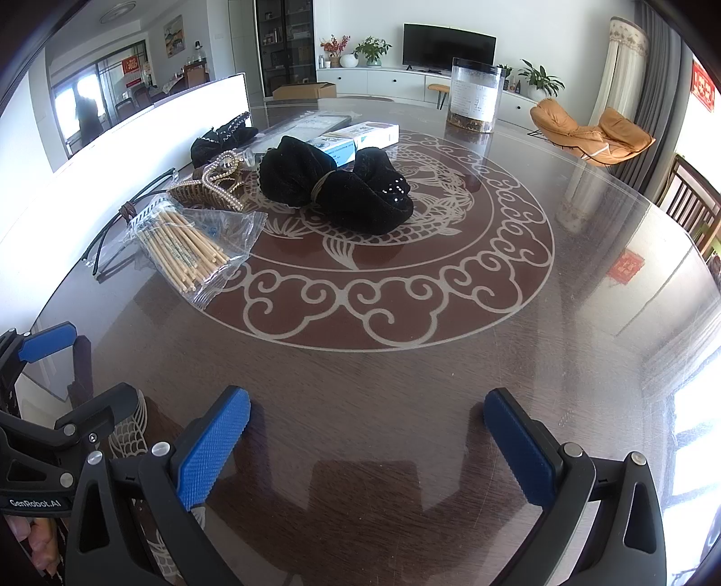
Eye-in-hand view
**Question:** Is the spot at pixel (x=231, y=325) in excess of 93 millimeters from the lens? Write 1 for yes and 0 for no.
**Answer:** 1

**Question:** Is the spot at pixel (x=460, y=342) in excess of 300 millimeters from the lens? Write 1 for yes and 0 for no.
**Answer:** 0

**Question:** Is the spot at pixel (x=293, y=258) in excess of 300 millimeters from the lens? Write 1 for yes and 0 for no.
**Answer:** 0

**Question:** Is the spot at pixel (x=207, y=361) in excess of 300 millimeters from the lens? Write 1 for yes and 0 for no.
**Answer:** 0

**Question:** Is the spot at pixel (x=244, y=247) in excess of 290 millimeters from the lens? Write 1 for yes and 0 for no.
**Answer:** 0

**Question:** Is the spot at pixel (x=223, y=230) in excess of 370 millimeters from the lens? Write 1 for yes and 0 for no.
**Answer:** 0

